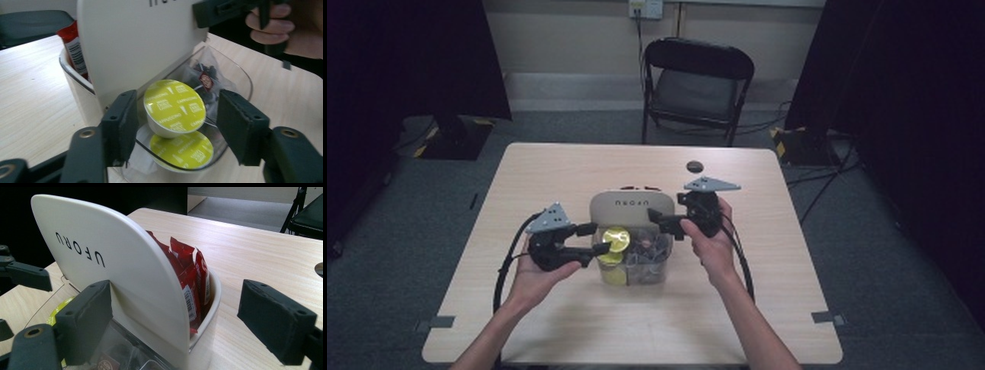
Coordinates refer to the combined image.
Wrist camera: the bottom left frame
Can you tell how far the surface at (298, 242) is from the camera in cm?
33.1 centimetres.
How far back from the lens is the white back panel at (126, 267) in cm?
7.9 centimetres.
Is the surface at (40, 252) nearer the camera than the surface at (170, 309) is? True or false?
False.
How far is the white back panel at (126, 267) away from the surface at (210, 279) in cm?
7.8 centimetres.
